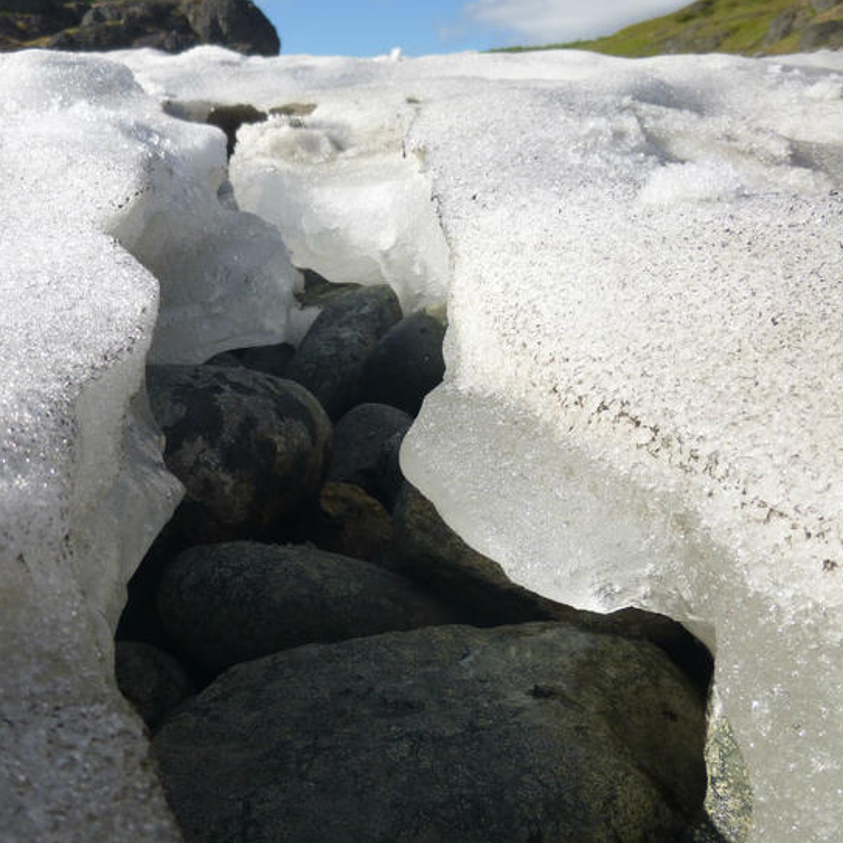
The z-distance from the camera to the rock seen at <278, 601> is 103.7 centimetres.
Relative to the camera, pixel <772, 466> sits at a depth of 76.8 centimetres.
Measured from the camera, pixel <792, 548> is 74.5 centimetres away.
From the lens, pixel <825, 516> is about 73.6 centimetres away.
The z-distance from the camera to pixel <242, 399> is 123.1 centimetres.
